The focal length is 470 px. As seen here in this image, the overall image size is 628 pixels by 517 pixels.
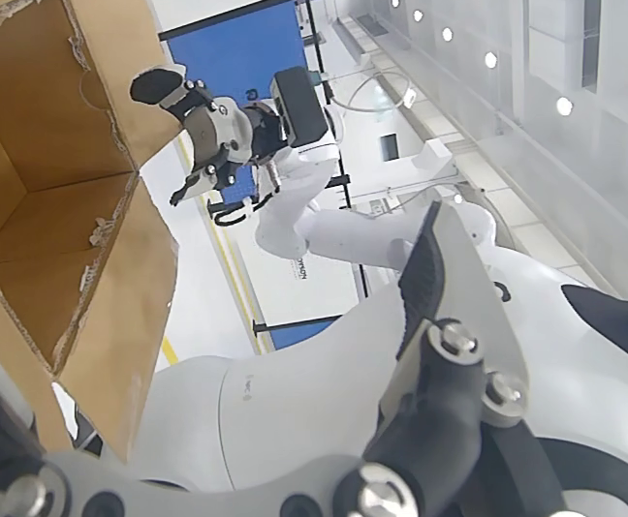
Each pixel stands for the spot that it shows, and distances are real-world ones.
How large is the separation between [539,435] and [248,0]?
303.2 centimetres

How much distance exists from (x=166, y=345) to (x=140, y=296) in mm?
2154

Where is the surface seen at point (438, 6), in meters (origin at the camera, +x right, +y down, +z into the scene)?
(1.845, -3.650, 6.775)

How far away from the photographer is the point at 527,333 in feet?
1.588

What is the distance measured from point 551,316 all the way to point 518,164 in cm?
658.7

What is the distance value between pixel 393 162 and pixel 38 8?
6.552 m

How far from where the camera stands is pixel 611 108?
17.075 feet

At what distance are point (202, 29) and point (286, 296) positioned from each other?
226.2 cm

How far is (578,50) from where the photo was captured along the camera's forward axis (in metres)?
5.303

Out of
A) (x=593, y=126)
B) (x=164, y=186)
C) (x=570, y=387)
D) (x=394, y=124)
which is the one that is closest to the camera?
(x=570, y=387)

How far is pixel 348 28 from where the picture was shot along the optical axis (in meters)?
7.075

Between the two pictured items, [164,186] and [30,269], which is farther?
[164,186]

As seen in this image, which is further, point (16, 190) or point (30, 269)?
point (16, 190)

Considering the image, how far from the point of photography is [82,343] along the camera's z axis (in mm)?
347

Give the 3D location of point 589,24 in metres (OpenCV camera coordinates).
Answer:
(2.870, -2.424, 5.098)

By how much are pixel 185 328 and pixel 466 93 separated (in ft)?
18.903

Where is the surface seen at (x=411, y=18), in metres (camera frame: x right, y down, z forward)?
(1.569, -3.748, 7.286)

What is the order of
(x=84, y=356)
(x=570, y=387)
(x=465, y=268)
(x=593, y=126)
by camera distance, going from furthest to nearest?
1. (x=593, y=126)
2. (x=570, y=387)
3. (x=84, y=356)
4. (x=465, y=268)

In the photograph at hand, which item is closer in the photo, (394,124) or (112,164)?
(112,164)

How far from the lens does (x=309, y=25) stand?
2994 mm

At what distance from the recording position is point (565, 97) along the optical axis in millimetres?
5633

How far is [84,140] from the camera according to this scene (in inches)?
19.74

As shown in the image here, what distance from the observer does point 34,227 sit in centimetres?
46.4
